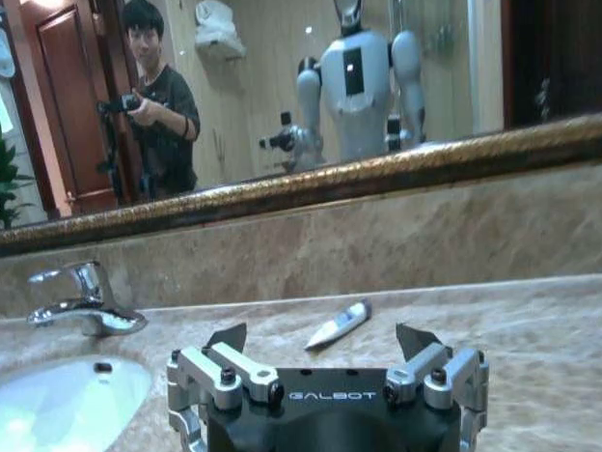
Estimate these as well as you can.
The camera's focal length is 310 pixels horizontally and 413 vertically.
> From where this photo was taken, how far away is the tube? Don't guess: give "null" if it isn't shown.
45 centimetres
